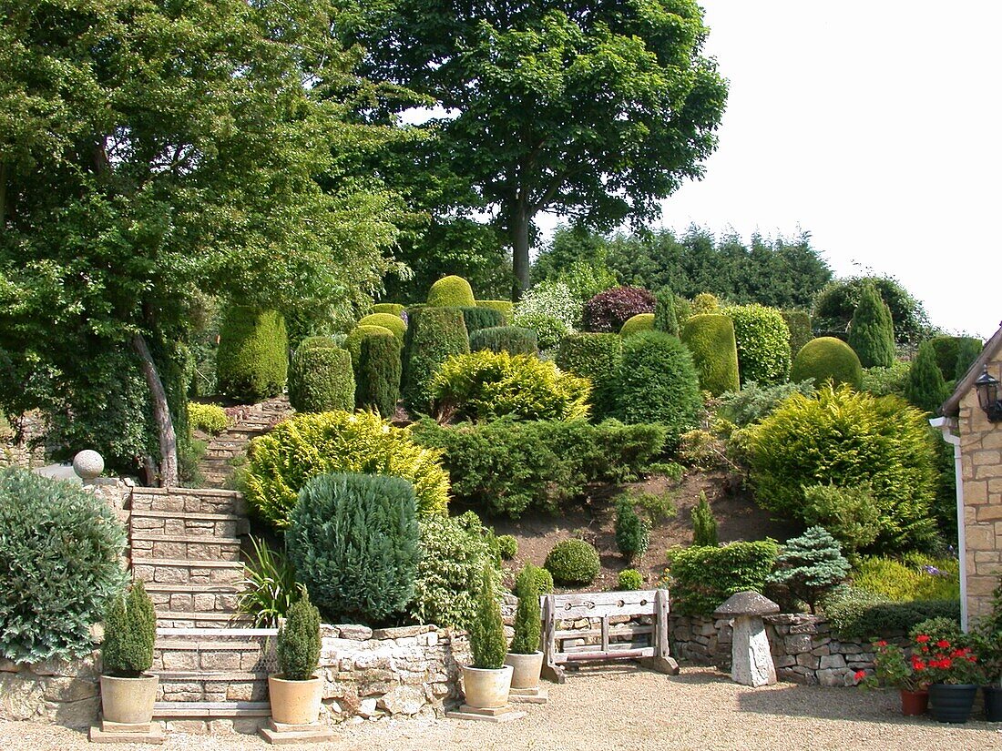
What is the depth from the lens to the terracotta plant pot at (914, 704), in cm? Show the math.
Opposite edges: (901, 701), (928, 701)
Actual span parallel to the image plane ≈ 26.4 cm
Span in pixels = 928 - 901 = 27 px
Focal length ≈ 1050 px
Distance = focal length × actual span / span in pixels = 1050 × 26.4 / 27 = 1026.7 cm
